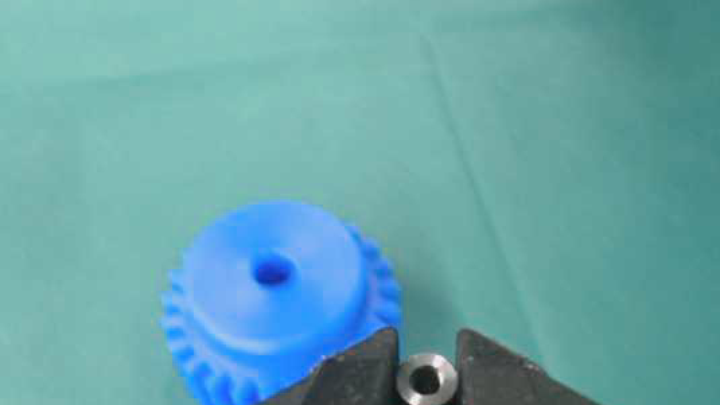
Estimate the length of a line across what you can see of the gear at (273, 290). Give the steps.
True span ≈ 7.6 cm
Edge pixels: (170, 349), (368, 238)
Apparent span = sqrt((368 - 170)^2 + (349 - 238)^2) = 227 px
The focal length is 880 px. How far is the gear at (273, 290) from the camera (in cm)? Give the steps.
Depth = focal length * true span / apparent span = 880 * 7.6 / 227 = 29.5 cm
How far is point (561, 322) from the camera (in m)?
0.322
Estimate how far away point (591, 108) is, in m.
0.385
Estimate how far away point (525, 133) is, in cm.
37.7
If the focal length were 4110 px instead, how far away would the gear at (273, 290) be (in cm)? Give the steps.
Depth = focal length * true span / apparent span = 4110 * 7.6 / 227 = 137.6 cm
